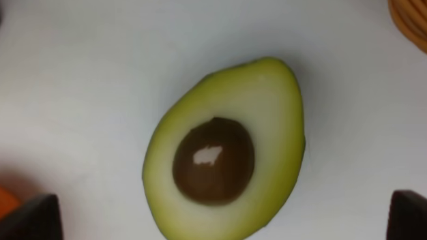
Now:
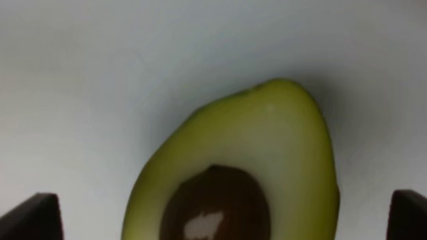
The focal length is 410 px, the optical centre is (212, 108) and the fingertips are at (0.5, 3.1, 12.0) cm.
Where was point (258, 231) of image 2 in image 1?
[245, 163]
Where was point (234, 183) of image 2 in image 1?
[230, 128]
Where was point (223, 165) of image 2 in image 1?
[223, 117]
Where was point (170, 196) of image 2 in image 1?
[183, 138]
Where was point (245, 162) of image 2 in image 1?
[239, 116]
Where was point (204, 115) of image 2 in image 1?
[212, 80]
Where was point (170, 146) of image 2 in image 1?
[185, 101]
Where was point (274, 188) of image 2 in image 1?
[259, 135]
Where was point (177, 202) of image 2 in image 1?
[188, 139]
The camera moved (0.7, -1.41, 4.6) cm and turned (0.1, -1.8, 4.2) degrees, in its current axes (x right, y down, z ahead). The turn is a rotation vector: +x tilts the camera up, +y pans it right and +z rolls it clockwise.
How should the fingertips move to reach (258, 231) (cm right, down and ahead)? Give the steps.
In image 1: (245, 163)
Lens distortion: small
With the camera's turn undone = (245, 163) rotated by (-0.1, 1.8, -4.2) degrees = (262, 161)
Parallax in y = 161 − 231 = -70 px
Pixels from centre = 161 − 108 = 53 px
Depth = (focal length × move down − pixels from centre × move ahead) / parallax = (410 × (-1.41) − 53 × 4.6) / (-70) = (-578.1 − 243.8) / (-70) = -821.9 / (-70) = 11.7 cm
Right of the camera = (x − centre x) × depth / focal length = (258 − 212) × 11.7 / 410 = 1.3 cm
Down from the camera = (y − centre y) × depth / focal length = (231 − 108) × 11.7 / 410 = 3.5 cm
Offset = (right, down, depth) − fingertips = (1.3, 3.5, 11.7) − (0.5, 3.1, 12.0) = (0.8, 0.4, -0.3) cm
Would the fingertips close on that exact spot? yes
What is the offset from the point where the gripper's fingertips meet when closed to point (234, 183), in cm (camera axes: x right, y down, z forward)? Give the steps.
In image 1: (230, 128)
Lens distortion: small
With the camera's turn undone = (230, 128) rotated by (-0.1, 1.8, -4.2) degrees = (244, 127)
Parallax in y = 127 − 183 = -56 px
Pixels from centre = 127 − 108 = 19 px
Depth = (focal length × move down − pixels from centre × move ahead) / parallax = (410 × (-1.41) − 19 × 4.6) / (-56) = (-578.1 − 87.4) / (-56) = -665.5 / (-56) = 11.9 cm
Right of the camera = (x − centre x) × depth / focal length = (234 − 212) × 11.9 / 410 = 0.6 cm
Down from the camera = (y − centre y) × depth / focal length = (183 − 108) × 11.9 / 410 = 2.2 cm
Offset = (right, down, depth) − fingertips = (0.6, 2.2, 11.9) − (0.5, 3.1, 12.0) = (0.1, -0.9, -0.1) cm
Would the fingertips close on that exact spot? yes
